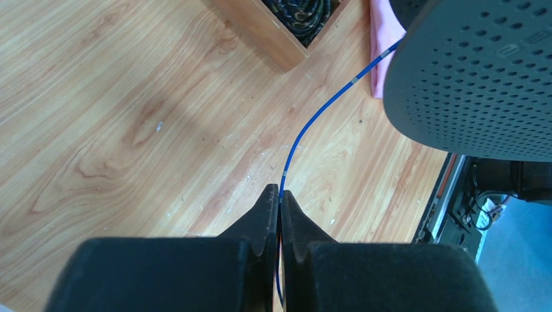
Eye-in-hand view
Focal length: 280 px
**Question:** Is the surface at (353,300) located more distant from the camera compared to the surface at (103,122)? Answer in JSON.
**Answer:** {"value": false}

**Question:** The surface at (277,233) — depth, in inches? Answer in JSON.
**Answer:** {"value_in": 3.7}

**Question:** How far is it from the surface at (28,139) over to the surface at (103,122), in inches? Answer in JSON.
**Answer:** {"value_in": 2.0}

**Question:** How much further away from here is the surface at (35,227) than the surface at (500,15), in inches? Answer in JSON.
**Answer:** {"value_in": 5.7}

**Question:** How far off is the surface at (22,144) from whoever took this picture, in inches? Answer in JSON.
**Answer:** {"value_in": 8.1}

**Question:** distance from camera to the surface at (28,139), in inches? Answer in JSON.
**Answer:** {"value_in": 8.2}

